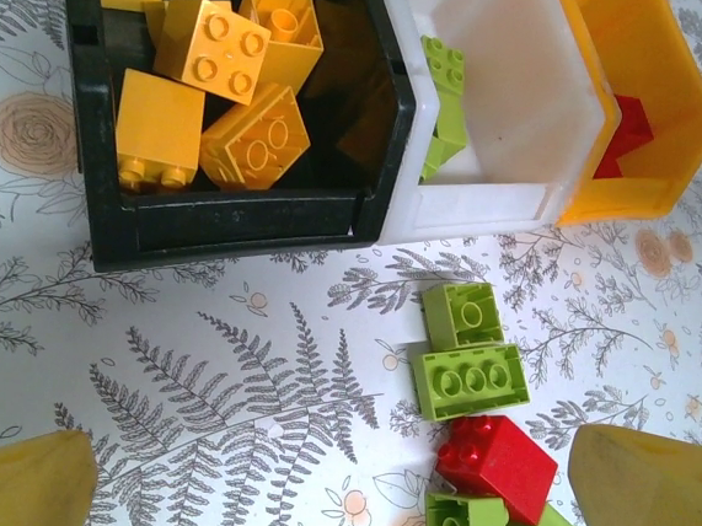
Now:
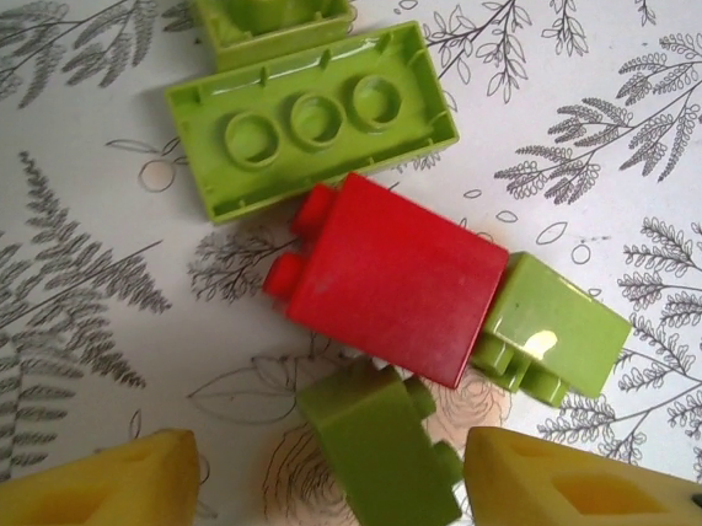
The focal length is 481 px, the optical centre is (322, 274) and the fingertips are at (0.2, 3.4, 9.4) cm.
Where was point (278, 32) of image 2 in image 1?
[471, 344]
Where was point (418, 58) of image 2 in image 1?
[514, 360]
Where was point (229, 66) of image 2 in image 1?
[448, 350]
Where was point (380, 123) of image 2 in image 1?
[498, 387]
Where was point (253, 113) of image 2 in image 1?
[452, 372]
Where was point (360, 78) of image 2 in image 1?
[492, 364]
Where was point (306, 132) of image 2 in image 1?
[471, 385]
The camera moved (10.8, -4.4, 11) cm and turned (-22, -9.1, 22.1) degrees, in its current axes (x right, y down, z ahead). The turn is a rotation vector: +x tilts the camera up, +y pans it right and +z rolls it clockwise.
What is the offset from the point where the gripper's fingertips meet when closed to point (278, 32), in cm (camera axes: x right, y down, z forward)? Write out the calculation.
Match in image 1: (471, 344)
Lens distortion: small
With the camera's turn undone = (471, 344) rotated by (22, 9.1, -22.1) degrees = (547, 74)
Disparity in x = 547 - 278 = 269 px
Pixels from centre = 547 - 322 = 225 px
Depth = (focal length * move right - pixels from centre * move ahead) / disparity = (481 * 10.8 - 225 * 11) / 269 = (5194.8 - 2475) / 269 = 2719.8 / 269 = 10.1 cm
Right of the camera = (x - centre x) * depth / focal length = (278 - 322) * 10.1 / 481 = -0.9 cm
Down from the camera = (y - centre y) * depth / focal length = (32 - 274) * 10.1 / 481 = -5.1 cm
From the fingertips = (right, down, depth) - fingertips = (-0.9, -5.1, 10.1) - (0.2, 3.4, 9.4) = (-1.1, -8.5, 0.7) cm
Between the fingers? no
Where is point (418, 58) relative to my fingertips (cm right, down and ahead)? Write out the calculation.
Match in image 1: (514, 360)
Lens distortion: small
With the camera's turn undone = (514, 360) rotated by (22, 9.1, -22.1) degrees = (601, 71)
Disparity in x = 601 - 418 = 183 px
Pixels from centre = 601 - 322 = 279 px
Depth = (focal length * move right - pixels from centre * move ahead) / disparity = (481 * 10.8 - 279 * 11) / 183 = (5194.8 - 3069) / 183 = 2125.8 / 183 = 11.6 cm
Right of the camera = (x - centre x) * depth / focal length = (418 - 322) * 11.6 / 481 = 2.3 cm
Down from the camera = (y - centre y) * depth / focal length = (58 - 274) * 11.6 / 481 = -5.2 cm
From the fingertips = (right, down, depth) - fingertips = (2.3, -5.2, 11.6) - (0.2, 3.4, 9.4) = (2.1, -8.6, 2.2) cm
Between the fingers? no
